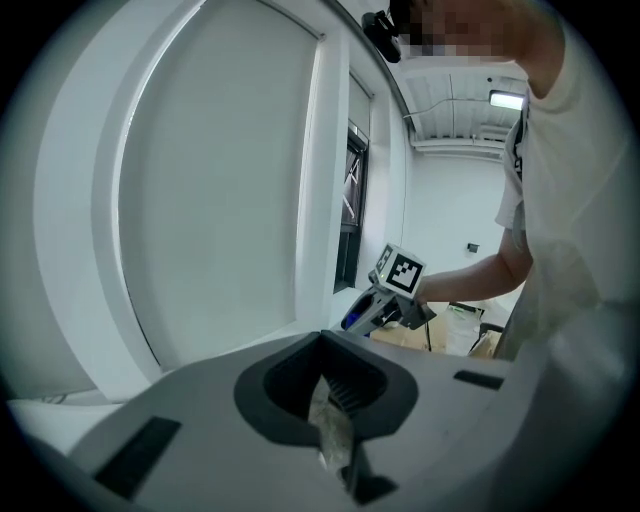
| the point at (291, 237) distance to camera | 79.6 centimetres |
| the point at (232, 266) distance to camera | 59.3 centimetres |
| the point at (185, 298) distance to camera | 46.2 centimetres |
| the point at (280, 123) distance to camera | 57.8 centimetres |
| the point at (221, 271) distance to camera | 56.0 centimetres |
| the point at (338, 327) distance to camera | 99.6 centimetres |
| the point at (315, 293) z distance from camera | 82.0 centimetres |
